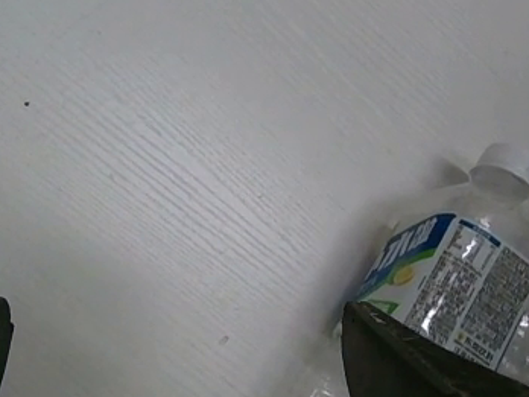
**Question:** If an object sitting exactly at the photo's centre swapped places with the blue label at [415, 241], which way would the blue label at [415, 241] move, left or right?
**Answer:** Left

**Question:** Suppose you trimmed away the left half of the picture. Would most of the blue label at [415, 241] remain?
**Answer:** Yes

